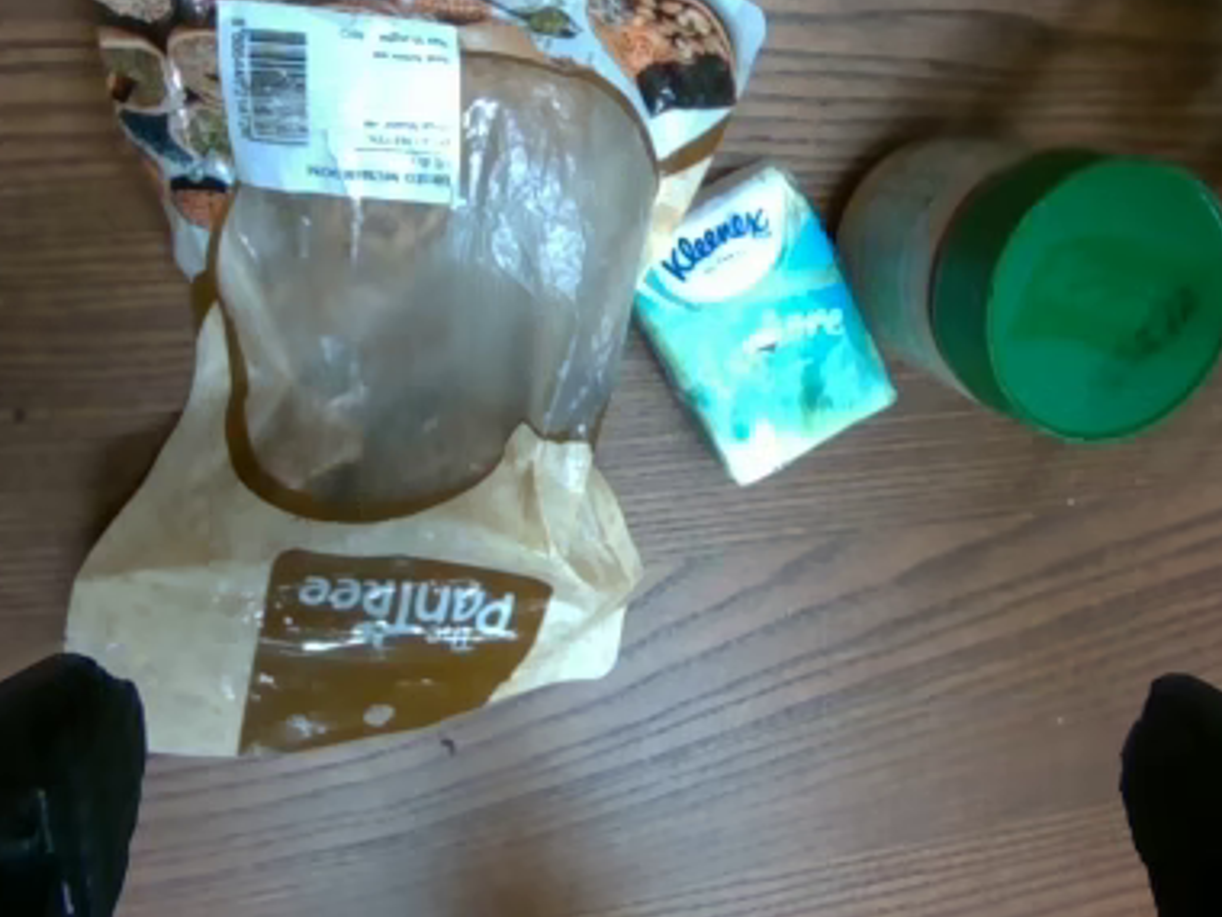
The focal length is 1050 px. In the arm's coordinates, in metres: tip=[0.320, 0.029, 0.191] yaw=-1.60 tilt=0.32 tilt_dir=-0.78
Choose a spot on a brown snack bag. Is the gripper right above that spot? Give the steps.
Brown snack bag: pixel (422, 117)
Where the gripper would land: (472, 343)
Error right in the image ≈ -0.011 m
Error up in the image ≈ 0.053 m
Image right, in the arm's axes = (cos(yaw), sin(yaw)) = (cos(-1.60), sin(-1.60)) = (-0.029, -1.000)
Image up, in the arm's axes = (-sin(yaw), cos(yaw)) = (1.000, -0.029)
Move = error right × image right + error up × image up = -0.011 × (-0.029, -1.000) + 0.053 × (1.000, -0.029) = (0.053, 0.009) m
Target = tip + move = (0.320, 0.029) + (0.053, 0.009) = (0.373, 0.038) m
Distance to move = √(0.053² + 0.009²) = 0.054 m
Lined up (within 0.02 m)? 0.054 ≥ 0.02, so no
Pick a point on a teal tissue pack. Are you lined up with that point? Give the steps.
Teal tissue pack: pixel (744, 304)
Where the gripper would land: (472, 343)
Error right in the image ≈ 0.072 m
Error up in the image ≈ 0.006 m
Image right, in the arm's axes = (cos(yaw), sin(yaw)) = (cos(-1.60), sin(-1.60)) = (-0.029, -1.000)
Image up, in the arm's axes = (-sin(yaw), cos(yaw)) = (1.000, -0.029)
Move = error right × image right + error up × image up = 0.072 × (-0.029, -1.000) + 0.006 × (1.000, -0.029) = (0.004, -0.072) m
Target = tip + move = (0.320, 0.029) + (0.004, -0.072) = (0.324, -0.043) m
Distance to move = √(0.004² + (-0.072)²) = 0.072 m
Lined up (within 0.02 m)? 0.072 ≥ 0.02, so no
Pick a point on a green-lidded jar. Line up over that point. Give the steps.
Green-lidded jar: pixel (1046, 271)
Where the gripper would land: (472, 343)
Error right in the image ≈ 0.122 m
Error up in the image ≈ 0.022 m
Image right, in the arm's axes = (cos(yaw), sin(yaw)) = (cos(-1.60), sin(-1.60)) = (-0.029, -1.000)
Image up, in the arm's axes = (-sin(yaw), cos(yaw)) = (1.000, -0.029)
Move = error right × image right + error up × image up = 0.122 × (-0.029, -1.000) + 0.022 × (1.000, -0.029) = (0.018, -0.123) m
Target = tip + move = (0.320, 0.029) + (0.018, -0.123) = (0.338, -0.094) m
Distance to move = √(0.018² + (-0.123)²) = 0.124 m
Lined up before the move (within 0.02 m)? 0.124 ≥ 0.02, so no
